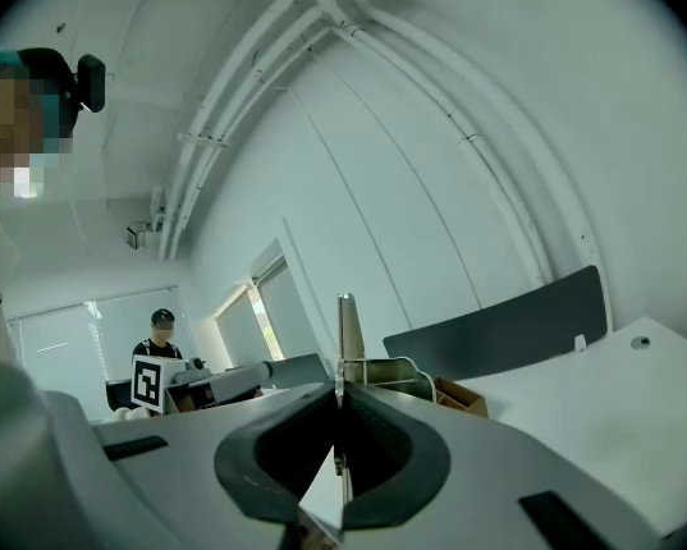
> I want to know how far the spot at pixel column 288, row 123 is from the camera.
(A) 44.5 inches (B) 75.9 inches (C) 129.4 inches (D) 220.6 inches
A
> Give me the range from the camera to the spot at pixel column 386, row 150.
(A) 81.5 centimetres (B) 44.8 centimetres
A
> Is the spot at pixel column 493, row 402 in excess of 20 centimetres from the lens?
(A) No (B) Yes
B
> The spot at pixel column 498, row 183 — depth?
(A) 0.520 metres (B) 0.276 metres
A
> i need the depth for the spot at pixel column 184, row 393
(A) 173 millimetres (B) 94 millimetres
A
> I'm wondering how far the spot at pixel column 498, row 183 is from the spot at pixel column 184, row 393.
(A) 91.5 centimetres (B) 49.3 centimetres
A
